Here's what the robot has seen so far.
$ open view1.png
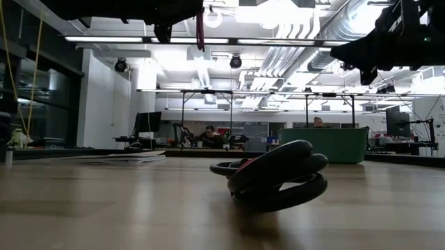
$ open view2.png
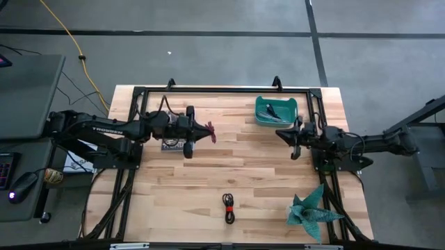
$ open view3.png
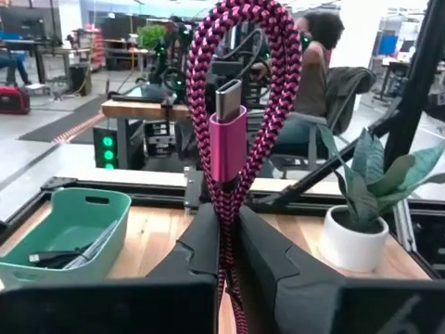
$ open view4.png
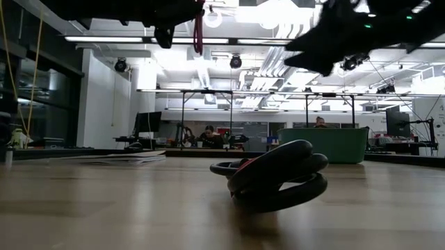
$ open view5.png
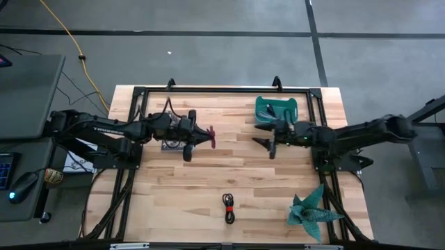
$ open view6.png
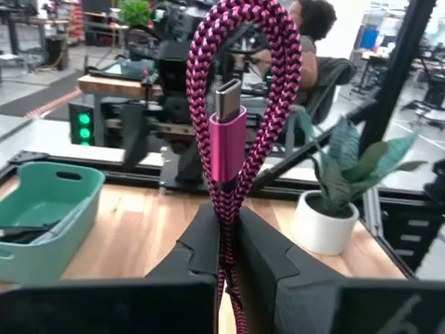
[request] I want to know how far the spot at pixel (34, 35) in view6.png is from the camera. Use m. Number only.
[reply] 4.601
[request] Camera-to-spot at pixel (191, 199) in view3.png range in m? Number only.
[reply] 0.639
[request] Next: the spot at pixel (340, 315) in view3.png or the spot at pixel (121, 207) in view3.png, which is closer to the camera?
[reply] spot at pixel (340, 315) in view3.png
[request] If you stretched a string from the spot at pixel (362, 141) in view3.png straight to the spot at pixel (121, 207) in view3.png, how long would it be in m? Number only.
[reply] 0.443
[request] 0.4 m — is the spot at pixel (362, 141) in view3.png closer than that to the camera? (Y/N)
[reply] N
